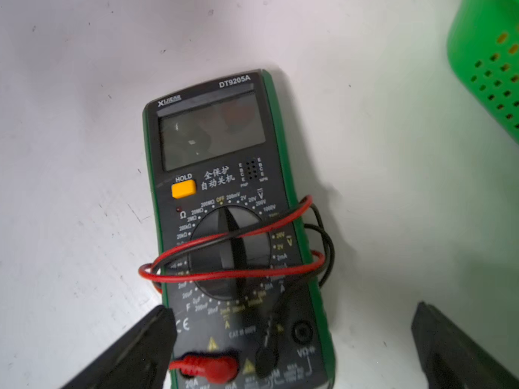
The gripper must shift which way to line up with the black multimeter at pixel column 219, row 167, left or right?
left

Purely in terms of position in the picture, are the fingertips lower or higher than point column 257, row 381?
higher

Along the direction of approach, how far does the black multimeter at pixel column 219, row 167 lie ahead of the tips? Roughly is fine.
3in

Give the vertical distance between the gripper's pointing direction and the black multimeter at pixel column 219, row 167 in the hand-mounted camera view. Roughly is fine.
1in up

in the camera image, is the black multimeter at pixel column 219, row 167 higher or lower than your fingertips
higher

